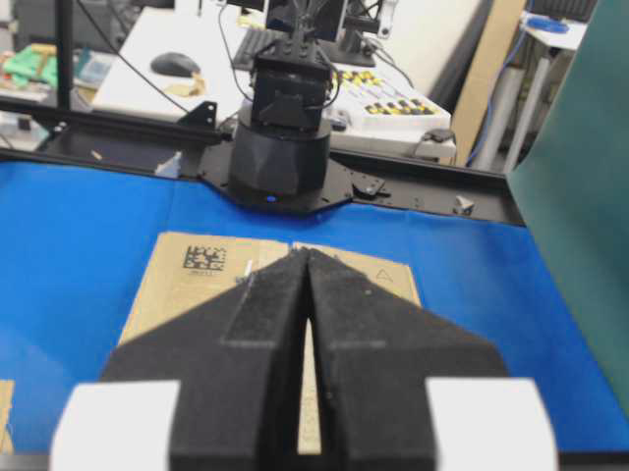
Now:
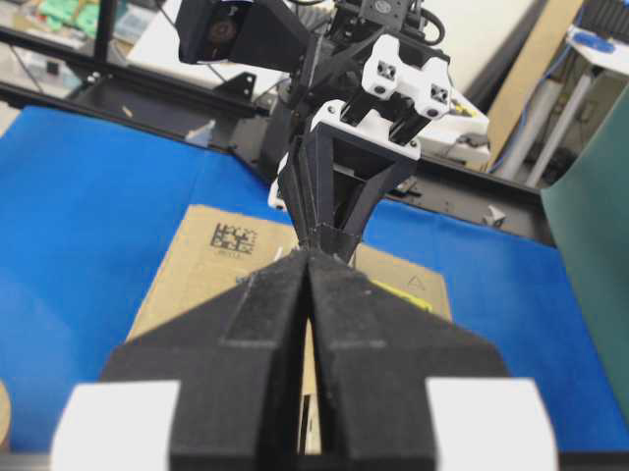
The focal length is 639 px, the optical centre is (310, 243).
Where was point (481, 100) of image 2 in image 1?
[446, 98]
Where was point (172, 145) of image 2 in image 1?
[141, 180]
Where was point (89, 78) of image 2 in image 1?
[57, 128]
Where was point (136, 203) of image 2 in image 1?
[113, 240]
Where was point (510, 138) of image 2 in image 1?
[481, 129]
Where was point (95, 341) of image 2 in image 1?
[88, 375]
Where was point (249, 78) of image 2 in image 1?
[210, 107]
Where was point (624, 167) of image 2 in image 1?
[577, 141]
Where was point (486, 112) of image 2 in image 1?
[454, 108]
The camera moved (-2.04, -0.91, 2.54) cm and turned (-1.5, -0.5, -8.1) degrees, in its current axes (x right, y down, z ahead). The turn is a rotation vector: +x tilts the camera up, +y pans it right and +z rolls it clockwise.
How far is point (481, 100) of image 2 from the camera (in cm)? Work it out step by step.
Same point in image 1: (446, 98)
Lens distortion: small
With the camera's turn undone = (446, 98) rotated by (1.5, 0.5, 8.1) degrees = (473, 101)
Disparity in x = 473 - 481 = -8 px, too small to triangulate
Estimated depth ~ 290.9 cm
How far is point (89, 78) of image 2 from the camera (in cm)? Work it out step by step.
Same point in image 1: (57, 128)
Lens distortion: small
With the camera's turn undone = (57, 128) rotated by (1.5, 0.5, 8.1) degrees = (82, 77)
Disparity in x = 82 - 89 = -7 px, too small to triangulate
Estimated depth ~ 87.9 cm
